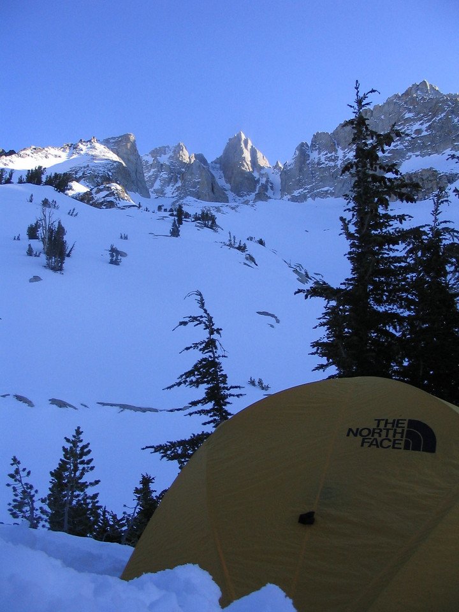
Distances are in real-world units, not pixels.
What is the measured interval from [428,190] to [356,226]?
70.1 metres

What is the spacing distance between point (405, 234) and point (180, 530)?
6.22 metres

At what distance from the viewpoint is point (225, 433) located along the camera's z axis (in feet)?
12.5

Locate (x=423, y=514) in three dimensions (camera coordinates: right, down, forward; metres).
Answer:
(1.23, 1.32, 2.43)

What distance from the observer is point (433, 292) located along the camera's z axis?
6.94 m

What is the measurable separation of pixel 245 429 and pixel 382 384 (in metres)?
1.44

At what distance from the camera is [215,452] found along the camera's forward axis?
11.8 ft

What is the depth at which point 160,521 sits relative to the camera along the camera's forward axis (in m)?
3.15

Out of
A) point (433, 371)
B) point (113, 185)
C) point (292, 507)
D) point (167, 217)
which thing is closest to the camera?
point (292, 507)

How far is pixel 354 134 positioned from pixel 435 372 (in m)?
4.67

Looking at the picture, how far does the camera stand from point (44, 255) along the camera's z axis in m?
18.5

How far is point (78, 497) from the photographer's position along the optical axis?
18.0 ft

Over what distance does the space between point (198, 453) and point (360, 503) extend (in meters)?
1.70

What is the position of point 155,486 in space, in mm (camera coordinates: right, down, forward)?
(-1303, 3198, 6789)

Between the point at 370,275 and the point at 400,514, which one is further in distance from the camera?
the point at 370,275

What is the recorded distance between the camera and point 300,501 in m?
2.75

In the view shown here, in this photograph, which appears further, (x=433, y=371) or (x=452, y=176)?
(x=452, y=176)

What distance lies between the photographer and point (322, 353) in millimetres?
7078

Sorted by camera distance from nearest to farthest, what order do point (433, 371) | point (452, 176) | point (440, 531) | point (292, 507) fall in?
point (440, 531)
point (292, 507)
point (433, 371)
point (452, 176)

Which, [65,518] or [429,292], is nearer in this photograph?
[65,518]

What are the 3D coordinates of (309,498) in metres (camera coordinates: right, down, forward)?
(0.57, 1.38, 2.75)

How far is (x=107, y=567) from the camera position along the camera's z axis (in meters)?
3.33

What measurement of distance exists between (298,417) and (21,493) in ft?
12.9
